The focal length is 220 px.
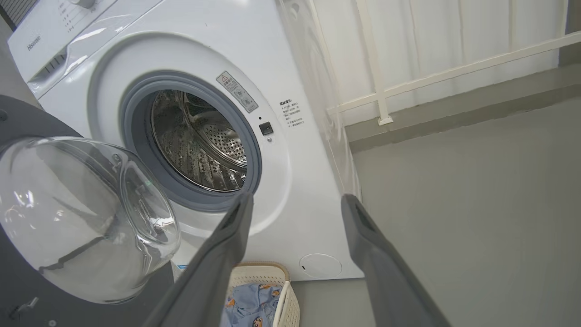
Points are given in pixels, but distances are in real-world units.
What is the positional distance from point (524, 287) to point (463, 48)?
33.09 inches

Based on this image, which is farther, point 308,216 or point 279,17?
point 308,216

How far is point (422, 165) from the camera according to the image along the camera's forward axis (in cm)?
81.3

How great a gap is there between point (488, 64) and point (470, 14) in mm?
210

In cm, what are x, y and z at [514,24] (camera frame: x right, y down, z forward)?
(81.9, -50.6, 75.1)

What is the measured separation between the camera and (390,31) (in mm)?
865

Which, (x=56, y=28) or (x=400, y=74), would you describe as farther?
(x=400, y=74)

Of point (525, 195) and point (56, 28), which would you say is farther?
point (525, 195)

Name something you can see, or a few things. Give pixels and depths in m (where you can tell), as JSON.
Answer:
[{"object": "drum", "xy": [199, 146]}, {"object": "basket", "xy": [285, 291], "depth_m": 0.429}, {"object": "white railing", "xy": [435, 72], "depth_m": 0.911}]

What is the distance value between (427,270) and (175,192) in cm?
59.9

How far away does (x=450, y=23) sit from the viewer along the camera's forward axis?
0.81m

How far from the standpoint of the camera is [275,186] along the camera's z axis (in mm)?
447

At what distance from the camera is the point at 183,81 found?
0.38 meters

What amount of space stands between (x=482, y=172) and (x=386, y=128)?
0.42 m

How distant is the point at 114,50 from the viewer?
0.37 meters

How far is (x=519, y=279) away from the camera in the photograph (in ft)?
1.33

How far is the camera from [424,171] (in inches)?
30.67

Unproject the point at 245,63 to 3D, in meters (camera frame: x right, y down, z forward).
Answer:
(-0.065, -0.147, 0.329)
